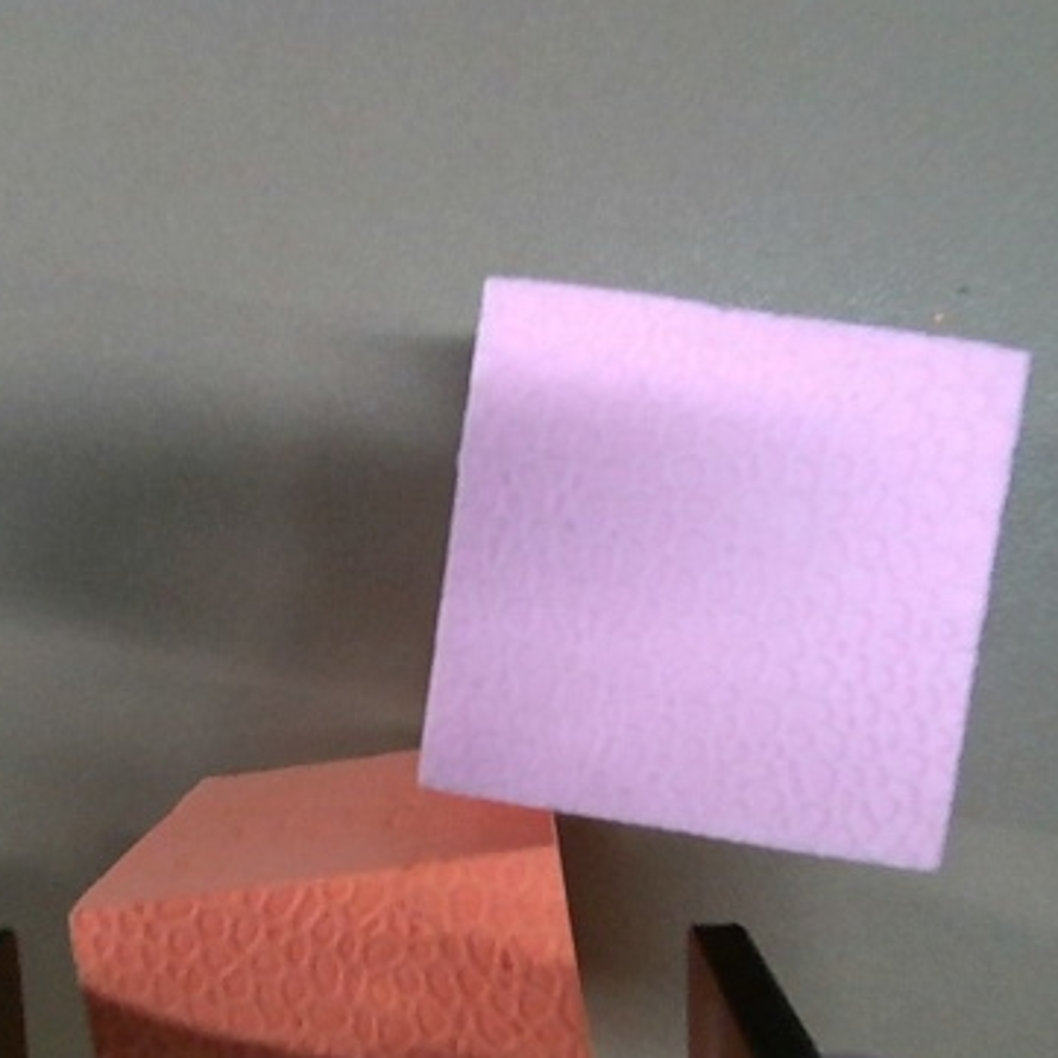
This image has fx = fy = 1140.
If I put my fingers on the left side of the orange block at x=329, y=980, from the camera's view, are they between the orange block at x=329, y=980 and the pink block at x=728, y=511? no
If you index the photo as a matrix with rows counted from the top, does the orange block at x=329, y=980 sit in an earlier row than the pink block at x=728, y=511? no
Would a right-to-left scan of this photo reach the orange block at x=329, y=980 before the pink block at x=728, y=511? no
